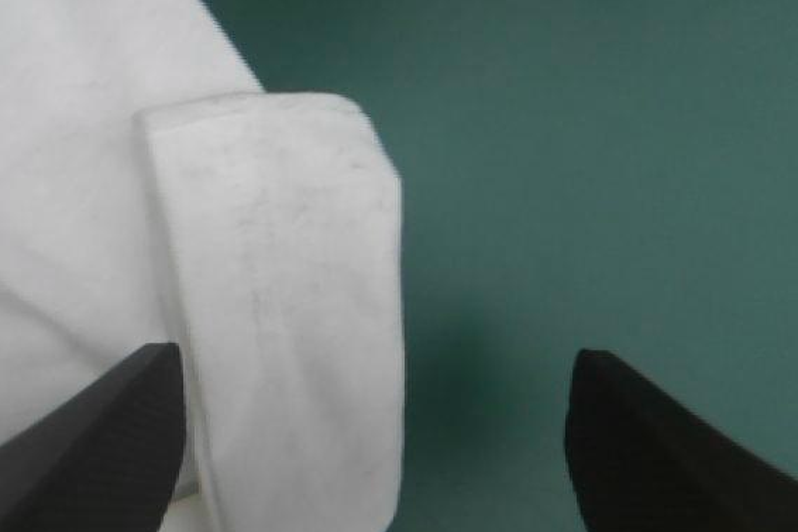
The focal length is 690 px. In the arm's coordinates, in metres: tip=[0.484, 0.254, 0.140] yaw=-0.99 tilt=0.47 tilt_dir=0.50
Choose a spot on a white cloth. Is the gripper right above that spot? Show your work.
White cloth: at (62, 27)
Spot straight below the gripper: (367, 370)
Offset right in the image ≈ -0.072 m
Offset up in the image ≈ 0.077 m
Image right, in the arm's axes = (cos(yaw), sin(yaw)) = (cos(-0.99), sin(-0.99)) = (0.549, -0.836)
Image up, in the arm's axes = (-sin(yaw), cos(yaw)) = (0.836, 0.549)
Move = offset right × image right + offset up × image up = -0.072 × (0.549, -0.836) + 0.077 × (0.836, 0.549) = (0.025, 0.102) m
Target = tip + move = (0.484, 0.254) + (0.025, 0.102) = (0.509, 0.356) m
Distance to move = √(0.025² + 0.102²) = 0.105 m
Lined up (within 0.02 m)? 0.105 ≥ 0.02, so no
